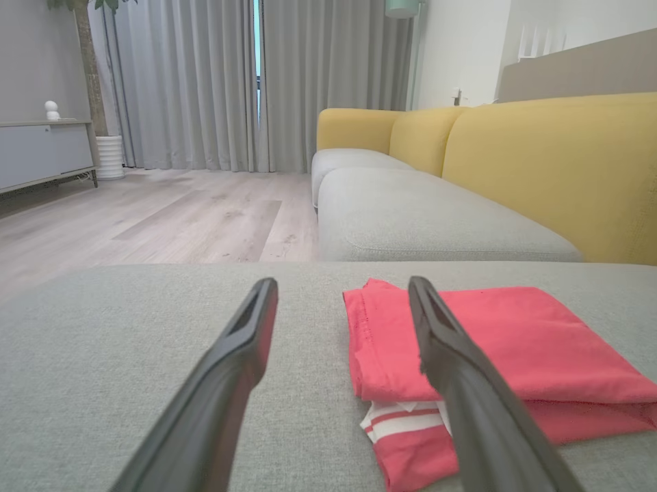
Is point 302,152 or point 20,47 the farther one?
point 302,152

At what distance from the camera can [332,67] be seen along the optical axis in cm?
344.8

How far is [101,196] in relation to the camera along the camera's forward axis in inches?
95.97

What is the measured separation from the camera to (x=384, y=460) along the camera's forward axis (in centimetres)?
17.9

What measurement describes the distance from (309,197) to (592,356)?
2443 millimetres

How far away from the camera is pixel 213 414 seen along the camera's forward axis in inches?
2.42

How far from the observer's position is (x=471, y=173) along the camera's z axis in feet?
4.458

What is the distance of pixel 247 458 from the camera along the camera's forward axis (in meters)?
0.193

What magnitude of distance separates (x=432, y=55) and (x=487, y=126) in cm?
189.7

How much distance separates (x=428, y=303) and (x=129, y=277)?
1.445 feet

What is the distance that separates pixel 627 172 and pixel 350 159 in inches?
57.60

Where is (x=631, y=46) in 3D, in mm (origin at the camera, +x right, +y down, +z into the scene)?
(911, -607, 950)

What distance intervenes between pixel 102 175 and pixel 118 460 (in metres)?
3.372

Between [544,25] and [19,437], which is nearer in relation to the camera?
[19,437]

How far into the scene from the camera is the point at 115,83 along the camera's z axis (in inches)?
132.38

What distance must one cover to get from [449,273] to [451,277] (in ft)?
0.056

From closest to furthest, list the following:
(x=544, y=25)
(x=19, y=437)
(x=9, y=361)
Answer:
(x=19, y=437) → (x=9, y=361) → (x=544, y=25)

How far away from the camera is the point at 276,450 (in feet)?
0.646

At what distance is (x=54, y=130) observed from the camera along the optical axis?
2209mm

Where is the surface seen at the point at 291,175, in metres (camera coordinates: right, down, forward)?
(-0.378, -0.728, 3.526)

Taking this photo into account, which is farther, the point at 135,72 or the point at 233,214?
the point at 135,72

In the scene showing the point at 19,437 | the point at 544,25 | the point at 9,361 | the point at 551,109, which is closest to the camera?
the point at 19,437

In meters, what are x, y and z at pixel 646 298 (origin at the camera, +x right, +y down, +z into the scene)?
(0.392, 0.064, 0.383)
